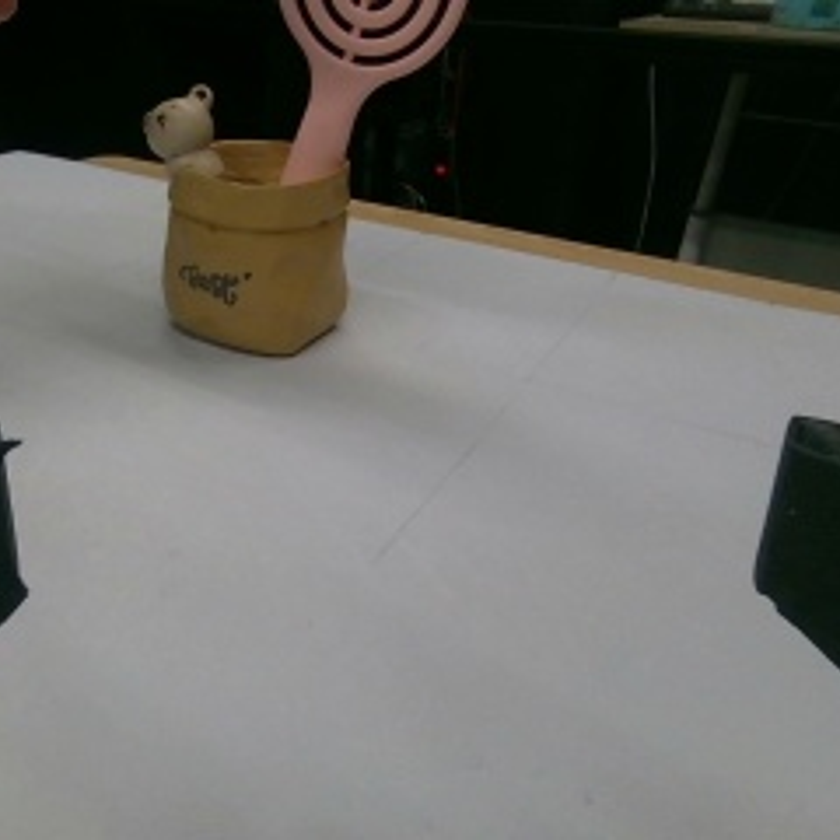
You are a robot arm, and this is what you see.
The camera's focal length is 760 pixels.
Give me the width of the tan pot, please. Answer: 3.0 in
